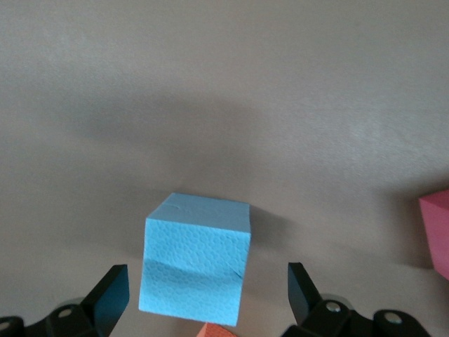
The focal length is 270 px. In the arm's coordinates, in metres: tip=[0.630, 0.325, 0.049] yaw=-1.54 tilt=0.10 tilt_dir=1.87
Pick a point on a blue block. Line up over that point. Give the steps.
Blue block: at (197, 235)
Where the gripper would land: (208, 268)
Error right in the picture ≈ -0.004 m
Error up in the picture ≈ 0.025 m
Picture right, in the arm's axes = (cos(yaw), sin(yaw)) = (cos(-1.54), sin(-1.54)) = (0.031, -1.000)
Picture up, in the arm's axes = (-sin(yaw), cos(yaw)) = (1.000, 0.031)
Move = error right × picture right + error up × picture up = -0.004 × (0.031, -1.000) + 0.025 × (1.000, 0.031) = (0.025, 0.005) m
Target = tip + move = (0.630, 0.325) + (0.025, 0.005) = (0.655, 0.330) m
Distance to move = √(0.025² + 0.005²) = 0.025 m
Already lined up (within 0.02 m)? 0.025 ≥ 0.02, so no
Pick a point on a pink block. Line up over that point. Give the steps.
Pink block: at (433, 205)
Where the gripper would land: (208, 268)
Error right in the picture ≈ 0.149 m
Error up in the picture ≈ 0.031 m
Picture right, in the arm's axes = (cos(yaw), sin(yaw)) = (cos(-1.54), sin(-1.54)) = (0.031, -1.000)
Picture up, in the arm's axes = (-sin(yaw), cos(yaw)) = (1.000, 0.031)
Move = error right × picture right + error up × picture up = 0.149 × (0.031, -1.000) + 0.031 × (1.000, 0.031) = (0.036, -0.148) m
Target = tip + move = (0.630, 0.325) + (0.036, -0.148) = (0.666, 0.177) m
Distance to move = √(0.036² + (-0.148)²) = 0.152 m
Already lined up (within 0.02 m)? 0.152 ≥ 0.02, so no
